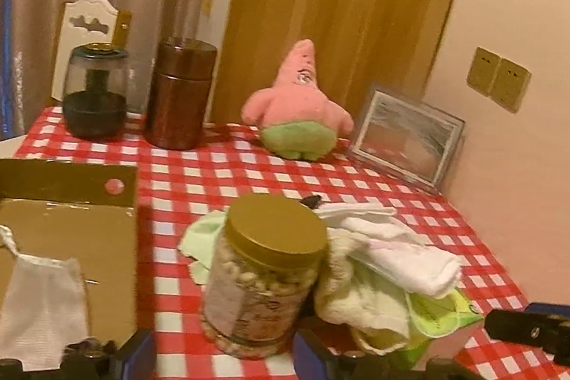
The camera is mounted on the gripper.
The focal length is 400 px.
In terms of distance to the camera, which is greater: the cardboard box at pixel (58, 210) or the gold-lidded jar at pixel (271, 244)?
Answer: The cardboard box
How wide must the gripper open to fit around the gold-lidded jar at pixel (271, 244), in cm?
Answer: Approx. 9.3 centimetres
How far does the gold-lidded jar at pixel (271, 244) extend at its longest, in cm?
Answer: Approx. 16.5 centimetres
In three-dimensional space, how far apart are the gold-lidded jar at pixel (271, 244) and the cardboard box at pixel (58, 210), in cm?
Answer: Approx. 33.2 centimetres
